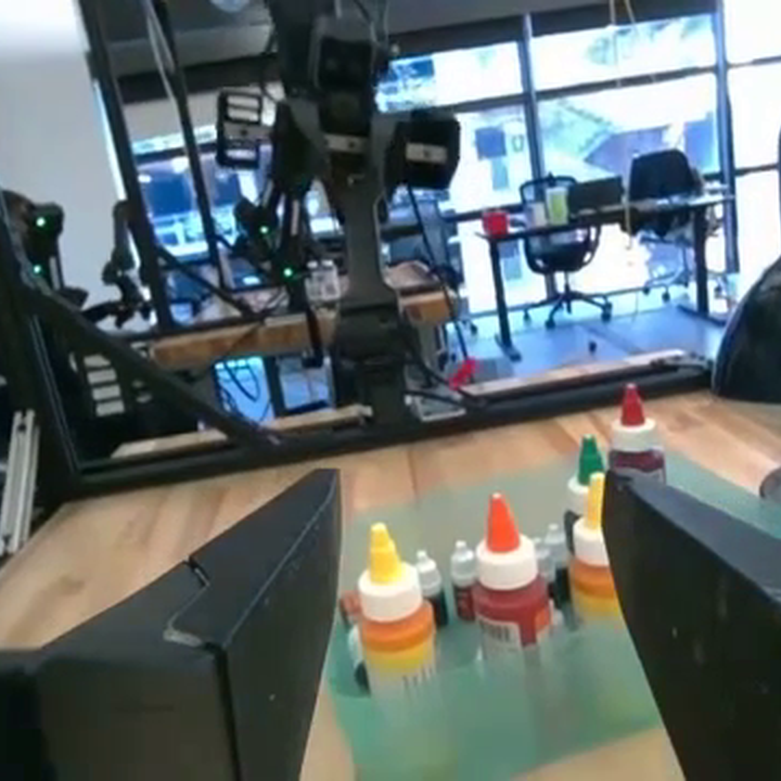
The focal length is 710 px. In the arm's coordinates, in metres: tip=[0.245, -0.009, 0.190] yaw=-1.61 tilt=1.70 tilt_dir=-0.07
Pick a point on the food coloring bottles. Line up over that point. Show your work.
Food coloring bottles: at (502, 575)
Where the gripper would land: below the picture
Gap right in the picture ≈ 0.006 m
Gap up in the picture ≈ 0.185 m
Picture right, in the arm's axes = (cos(yaw), sin(yaw)) = (cos(-1.61), sin(-1.61)) = (-0.039, -0.999)
Picture up, in the arm's axes = (-sin(yaw), cos(yaw)) = (0.999, -0.039)
Move = gap right × picture right + gap up × picture up = 0.006 × (-0.039, -0.999) + 0.185 × (0.999, -0.039) = (0.185, -0.013) m
Goal = tip + move = (0.245, -0.009) + (0.185, -0.013) = (0.430, -0.022) m
Length of the move = √(0.185² + (-0.013)²) = 0.185 m
Lined up already (within 0.02 m)? 0.185 ≥ 0.02, so no
